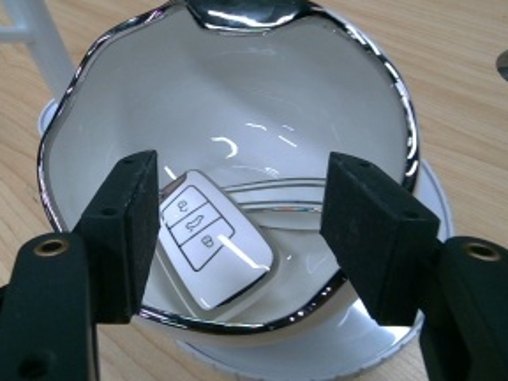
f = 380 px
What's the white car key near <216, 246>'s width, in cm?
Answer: 3.4 cm.
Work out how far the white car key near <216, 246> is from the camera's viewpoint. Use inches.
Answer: 5.9 in.
